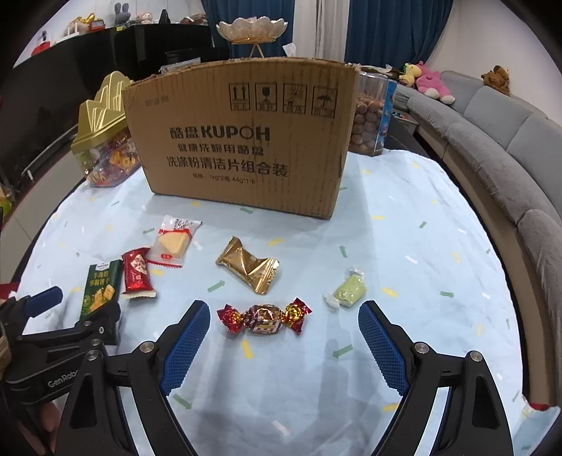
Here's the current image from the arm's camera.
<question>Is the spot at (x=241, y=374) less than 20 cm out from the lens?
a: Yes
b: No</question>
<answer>a</answer>
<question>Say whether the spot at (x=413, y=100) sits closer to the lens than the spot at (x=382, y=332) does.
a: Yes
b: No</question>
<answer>b</answer>
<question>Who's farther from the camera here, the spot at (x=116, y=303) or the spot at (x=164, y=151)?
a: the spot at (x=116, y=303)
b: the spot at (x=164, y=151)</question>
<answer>b</answer>
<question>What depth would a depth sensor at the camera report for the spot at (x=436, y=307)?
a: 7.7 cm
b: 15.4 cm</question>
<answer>b</answer>
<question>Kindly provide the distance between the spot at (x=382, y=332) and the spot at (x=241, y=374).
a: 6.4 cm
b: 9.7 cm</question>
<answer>b</answer>
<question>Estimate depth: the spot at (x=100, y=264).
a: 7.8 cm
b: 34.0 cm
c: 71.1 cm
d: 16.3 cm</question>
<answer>d</answer>
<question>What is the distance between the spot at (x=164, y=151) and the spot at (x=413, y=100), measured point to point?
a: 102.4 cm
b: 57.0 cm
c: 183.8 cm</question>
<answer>c</answer>
